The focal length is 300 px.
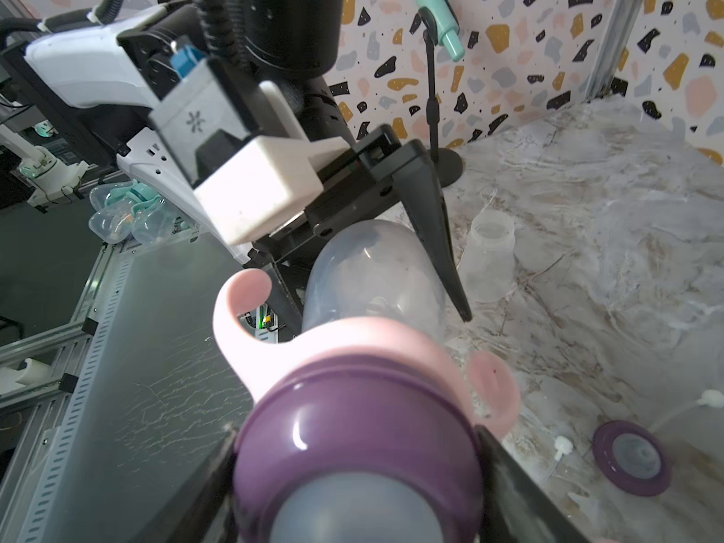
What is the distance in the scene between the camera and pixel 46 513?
0.463 meters

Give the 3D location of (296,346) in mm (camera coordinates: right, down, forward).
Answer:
(-20, 21, 93)

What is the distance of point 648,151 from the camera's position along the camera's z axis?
22.65 inches

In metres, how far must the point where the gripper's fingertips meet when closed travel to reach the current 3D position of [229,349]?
0.058

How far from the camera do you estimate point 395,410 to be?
70 millimetres

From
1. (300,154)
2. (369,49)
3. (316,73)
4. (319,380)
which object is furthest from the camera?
(369,49)

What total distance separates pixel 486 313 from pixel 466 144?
1.336 ft

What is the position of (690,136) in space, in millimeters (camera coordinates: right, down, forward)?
(620, -237, 578)

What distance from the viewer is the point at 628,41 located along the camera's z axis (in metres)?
0.639

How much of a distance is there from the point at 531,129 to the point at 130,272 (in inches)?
38.88

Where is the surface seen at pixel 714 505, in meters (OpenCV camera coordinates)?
(0.360, 0.223, 0.315)

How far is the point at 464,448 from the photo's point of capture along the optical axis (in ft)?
0.242

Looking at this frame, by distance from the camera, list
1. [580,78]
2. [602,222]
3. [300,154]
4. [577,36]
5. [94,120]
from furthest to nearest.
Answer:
[580,78]
[577,36]
[602,222]
[94,120]
[300,154]

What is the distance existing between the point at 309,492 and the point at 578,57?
36.31 inches

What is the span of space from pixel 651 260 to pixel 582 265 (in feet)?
0.303

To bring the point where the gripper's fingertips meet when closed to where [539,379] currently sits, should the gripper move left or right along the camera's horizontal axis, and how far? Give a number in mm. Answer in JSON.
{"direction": "right", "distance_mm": 239}

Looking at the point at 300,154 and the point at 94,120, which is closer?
the point at 300,154

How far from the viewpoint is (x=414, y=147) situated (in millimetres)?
147

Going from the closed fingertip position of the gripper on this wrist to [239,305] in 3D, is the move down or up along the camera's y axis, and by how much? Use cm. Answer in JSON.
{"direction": "up", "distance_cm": 3.6}

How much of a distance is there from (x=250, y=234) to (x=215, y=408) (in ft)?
1.615

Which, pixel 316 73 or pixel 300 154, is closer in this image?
pixel 300 154

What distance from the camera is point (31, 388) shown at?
0.580 m

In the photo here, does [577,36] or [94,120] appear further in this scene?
[577,36]

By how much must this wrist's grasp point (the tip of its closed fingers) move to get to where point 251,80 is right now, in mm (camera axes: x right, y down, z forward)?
(-37, -110, 6)

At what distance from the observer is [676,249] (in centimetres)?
46.4

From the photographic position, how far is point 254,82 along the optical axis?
4.06 inches
